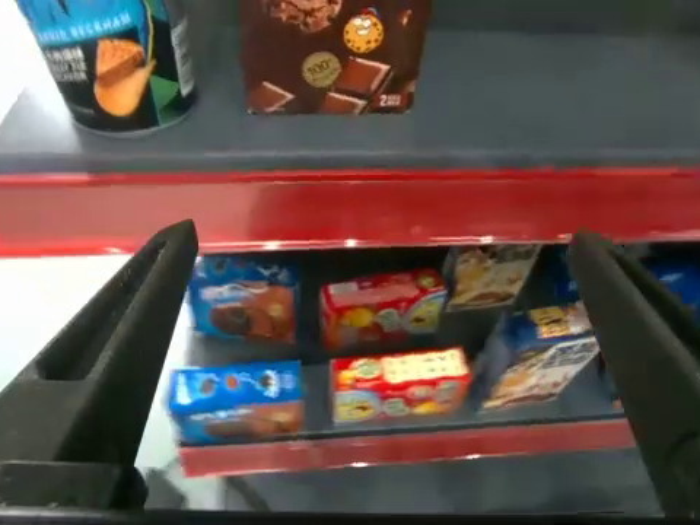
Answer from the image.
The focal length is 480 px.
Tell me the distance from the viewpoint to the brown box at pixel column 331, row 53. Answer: Approximately 9.1in
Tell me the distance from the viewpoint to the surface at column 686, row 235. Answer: Approximately 10.7in
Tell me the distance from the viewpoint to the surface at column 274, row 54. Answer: Approximately 9.0in
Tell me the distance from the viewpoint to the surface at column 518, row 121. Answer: Approximately 10.3in
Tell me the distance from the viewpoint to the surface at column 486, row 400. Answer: Approximately 21.7in
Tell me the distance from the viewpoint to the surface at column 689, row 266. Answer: Approximately 22.9in
